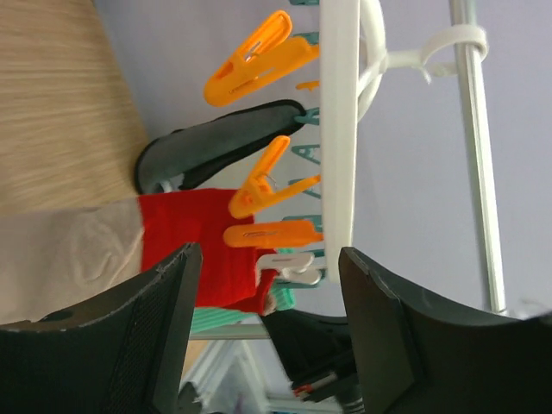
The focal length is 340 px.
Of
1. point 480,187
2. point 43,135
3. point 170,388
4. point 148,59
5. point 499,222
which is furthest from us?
point 148,59

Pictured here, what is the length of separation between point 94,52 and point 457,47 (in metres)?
0.548

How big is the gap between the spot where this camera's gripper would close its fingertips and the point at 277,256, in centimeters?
16.4

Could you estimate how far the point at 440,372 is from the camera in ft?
0.200

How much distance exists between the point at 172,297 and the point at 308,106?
508 mm

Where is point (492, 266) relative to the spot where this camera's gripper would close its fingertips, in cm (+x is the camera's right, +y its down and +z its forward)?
(23.9, 4.4, 21.7)

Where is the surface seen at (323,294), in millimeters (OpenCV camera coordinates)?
(100, 182, 722)

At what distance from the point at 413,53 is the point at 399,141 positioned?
25.4 cm

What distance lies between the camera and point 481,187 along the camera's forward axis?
1.111ft

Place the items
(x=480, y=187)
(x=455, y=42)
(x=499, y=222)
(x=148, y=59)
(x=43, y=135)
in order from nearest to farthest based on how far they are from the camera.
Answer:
(x=455, y=42), (x=480, y=187), (x=43, y=135), (x=499, y=222), (x=148, y=59)

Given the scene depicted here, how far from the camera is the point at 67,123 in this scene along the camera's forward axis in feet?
1.628

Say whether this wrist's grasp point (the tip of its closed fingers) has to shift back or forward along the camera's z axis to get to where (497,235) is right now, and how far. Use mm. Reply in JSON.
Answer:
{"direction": "forward", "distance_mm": 208}

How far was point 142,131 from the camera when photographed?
0.635 meters

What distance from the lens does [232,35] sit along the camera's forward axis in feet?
1.881

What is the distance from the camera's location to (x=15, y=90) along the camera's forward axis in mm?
437

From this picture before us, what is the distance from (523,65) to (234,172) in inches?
19.43

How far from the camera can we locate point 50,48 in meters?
0.491

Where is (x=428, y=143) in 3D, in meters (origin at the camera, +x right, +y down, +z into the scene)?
(0.246, -0.106, 0.547)

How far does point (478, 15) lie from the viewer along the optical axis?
18.48 inches

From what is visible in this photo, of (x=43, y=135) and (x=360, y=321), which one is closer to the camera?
(x=360, y=321)

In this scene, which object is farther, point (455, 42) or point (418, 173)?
point (418, 173)

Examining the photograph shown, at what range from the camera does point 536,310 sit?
0.585 metres

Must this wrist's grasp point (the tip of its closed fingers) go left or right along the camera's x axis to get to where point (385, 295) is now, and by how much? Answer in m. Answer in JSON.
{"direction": "right", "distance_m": 0.032}

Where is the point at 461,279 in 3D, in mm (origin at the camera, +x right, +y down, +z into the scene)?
(339, 129, 618)

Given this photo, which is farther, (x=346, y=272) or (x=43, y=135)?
(x=43, y=135)

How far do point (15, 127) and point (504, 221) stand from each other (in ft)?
2.398

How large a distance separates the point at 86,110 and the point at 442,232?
2.055 feet
